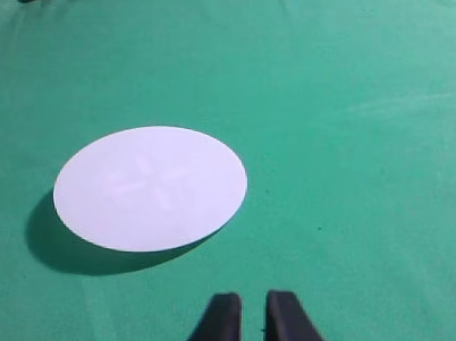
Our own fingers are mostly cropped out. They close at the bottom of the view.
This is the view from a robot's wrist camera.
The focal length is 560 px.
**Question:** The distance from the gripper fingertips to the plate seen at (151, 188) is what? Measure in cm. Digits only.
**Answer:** 23.4

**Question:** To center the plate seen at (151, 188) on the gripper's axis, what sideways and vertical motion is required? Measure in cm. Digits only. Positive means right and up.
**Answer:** -6.2, -5.1

